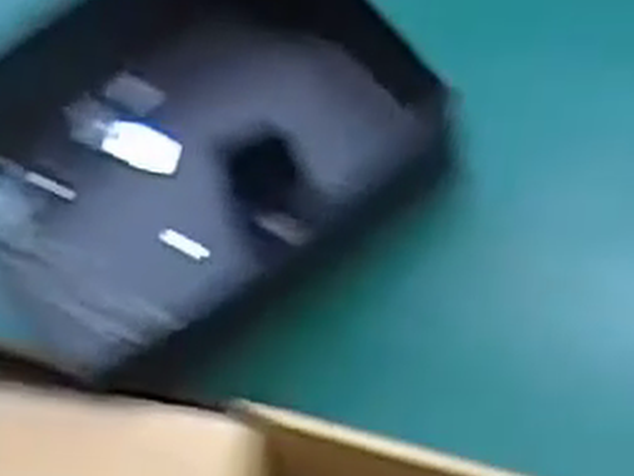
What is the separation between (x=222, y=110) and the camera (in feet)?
2.458

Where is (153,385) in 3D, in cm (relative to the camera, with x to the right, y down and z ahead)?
(-8.4, 7.6, 69.5)

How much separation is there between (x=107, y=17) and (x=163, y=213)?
4.46 inches

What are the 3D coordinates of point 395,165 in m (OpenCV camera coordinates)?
(0.041, -0.038, 0.692)

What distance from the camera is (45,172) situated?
756 millimetres

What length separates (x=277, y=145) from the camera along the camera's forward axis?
722 mm

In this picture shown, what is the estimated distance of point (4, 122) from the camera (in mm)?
726

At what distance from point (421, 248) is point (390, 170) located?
7.3 cm

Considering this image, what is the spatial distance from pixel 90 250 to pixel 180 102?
0.323 feet

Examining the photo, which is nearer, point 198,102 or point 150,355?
point 150,355

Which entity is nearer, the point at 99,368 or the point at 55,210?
the point at 99,368

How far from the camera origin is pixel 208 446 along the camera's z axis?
1.912 feet

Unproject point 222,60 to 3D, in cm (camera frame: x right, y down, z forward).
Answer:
(-5.4, -10.1, 75.0)

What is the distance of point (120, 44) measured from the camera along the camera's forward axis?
0.737 m

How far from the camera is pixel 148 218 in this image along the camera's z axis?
2.451 feet

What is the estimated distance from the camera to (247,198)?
0.733m

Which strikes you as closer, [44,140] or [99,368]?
[99,368]

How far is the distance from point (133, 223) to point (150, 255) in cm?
2.4

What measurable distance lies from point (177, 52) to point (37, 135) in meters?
0.091

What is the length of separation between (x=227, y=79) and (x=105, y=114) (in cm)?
7.4

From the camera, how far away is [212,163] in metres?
0.748
